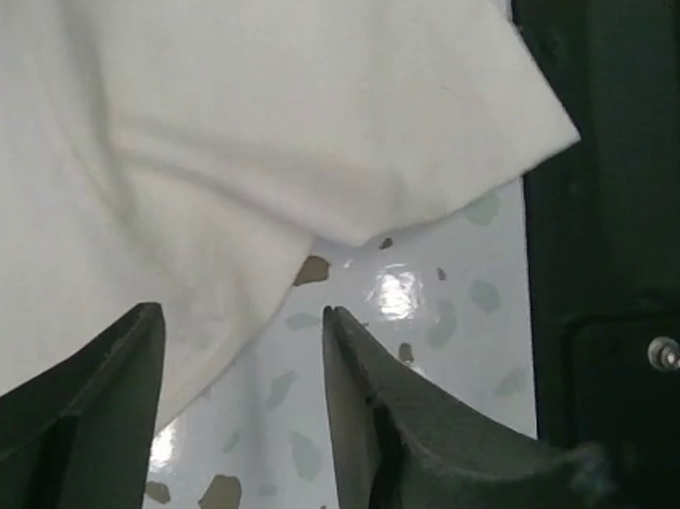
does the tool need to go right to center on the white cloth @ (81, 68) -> no
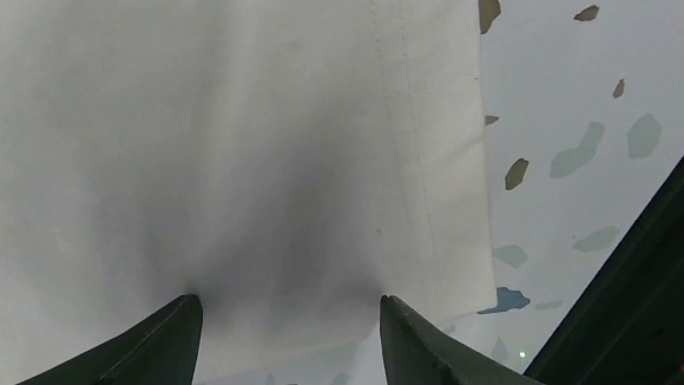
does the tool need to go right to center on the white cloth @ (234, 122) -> no
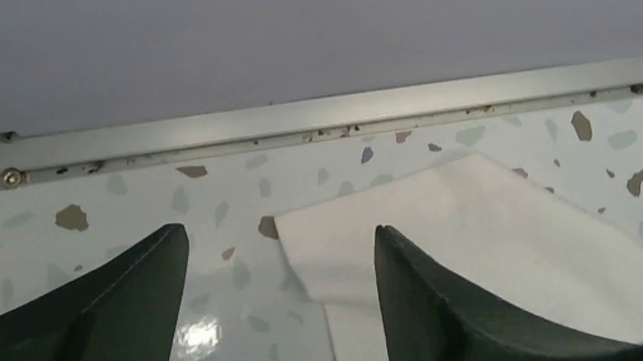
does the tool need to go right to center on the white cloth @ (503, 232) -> yes
